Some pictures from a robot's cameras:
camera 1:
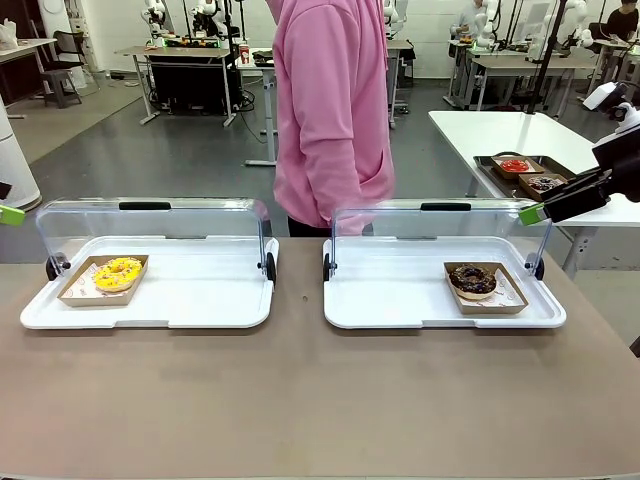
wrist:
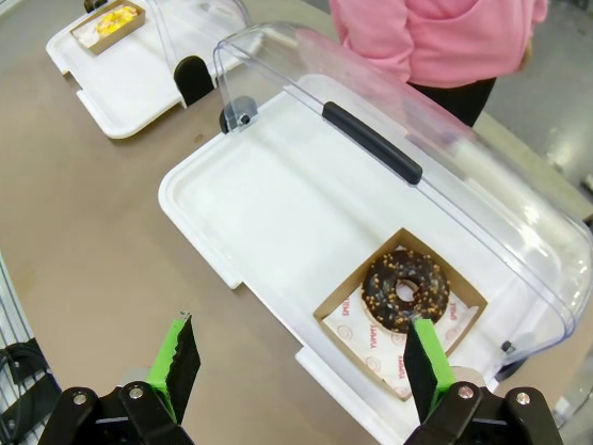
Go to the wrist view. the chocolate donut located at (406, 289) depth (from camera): 39.4 centimetres
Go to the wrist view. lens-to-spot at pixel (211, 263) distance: 42.3 centimetres
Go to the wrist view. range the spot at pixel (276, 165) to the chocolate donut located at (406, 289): 22.9 centimetres
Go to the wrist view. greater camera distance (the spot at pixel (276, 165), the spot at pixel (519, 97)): the spot at pixel (519, 97)
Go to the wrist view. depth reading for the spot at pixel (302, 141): 51.8 centimetres
